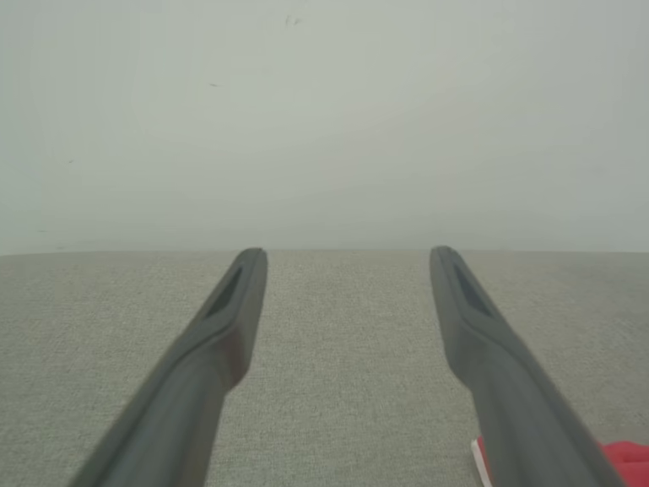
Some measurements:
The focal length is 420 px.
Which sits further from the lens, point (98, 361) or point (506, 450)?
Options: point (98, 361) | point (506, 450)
point (98, 361)

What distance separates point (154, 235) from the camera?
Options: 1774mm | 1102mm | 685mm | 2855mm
685mm

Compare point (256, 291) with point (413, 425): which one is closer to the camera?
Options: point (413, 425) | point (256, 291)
point (256, 291)

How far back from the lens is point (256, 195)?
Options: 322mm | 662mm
662mm

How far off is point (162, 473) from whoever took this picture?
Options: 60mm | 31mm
60mm

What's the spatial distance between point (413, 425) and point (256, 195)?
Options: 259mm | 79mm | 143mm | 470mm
470mm

